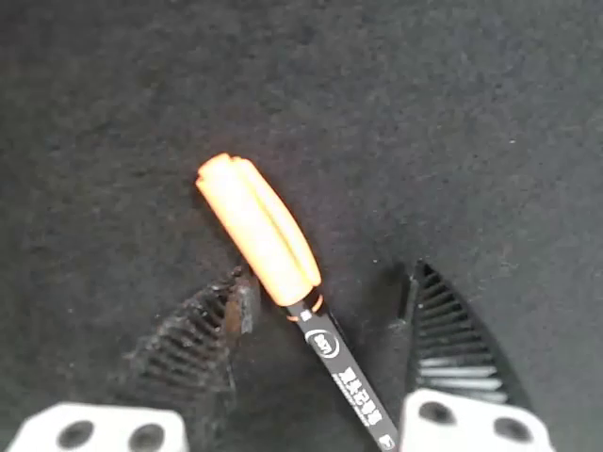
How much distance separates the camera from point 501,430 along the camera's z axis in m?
0.074

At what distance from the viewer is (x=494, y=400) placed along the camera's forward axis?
80mm

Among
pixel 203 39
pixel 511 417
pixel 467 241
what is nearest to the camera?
pixel 511 417

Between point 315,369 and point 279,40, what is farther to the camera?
point 315,369

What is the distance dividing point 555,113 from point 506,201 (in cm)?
3.0

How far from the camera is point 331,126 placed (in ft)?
0.378

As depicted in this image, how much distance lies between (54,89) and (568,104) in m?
0.142

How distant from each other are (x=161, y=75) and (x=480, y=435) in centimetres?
9.9

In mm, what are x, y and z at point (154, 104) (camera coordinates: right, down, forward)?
(-34, -28, 103)

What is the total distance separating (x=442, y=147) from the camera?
0.409 feet

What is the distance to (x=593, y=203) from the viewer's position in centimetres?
14.3

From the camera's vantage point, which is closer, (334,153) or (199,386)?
(199,386)

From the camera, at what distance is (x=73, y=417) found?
75 millimetres

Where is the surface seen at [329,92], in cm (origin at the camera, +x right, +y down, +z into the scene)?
(0.9, -3.4, 11.3)

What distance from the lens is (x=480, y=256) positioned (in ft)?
0.453

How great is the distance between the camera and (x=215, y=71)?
4.12 inches

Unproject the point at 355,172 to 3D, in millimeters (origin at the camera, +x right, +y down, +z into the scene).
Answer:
(17, -14, 120)

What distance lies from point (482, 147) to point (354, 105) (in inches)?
1.68

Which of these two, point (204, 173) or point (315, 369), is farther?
point (315, 369)

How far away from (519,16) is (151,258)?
121 mm

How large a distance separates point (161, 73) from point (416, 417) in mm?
92

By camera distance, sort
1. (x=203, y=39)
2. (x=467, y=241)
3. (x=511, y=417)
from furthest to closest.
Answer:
(x=467, y=241) > (x=203, y=39) > (x=511, y=417)

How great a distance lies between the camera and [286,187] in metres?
0.117
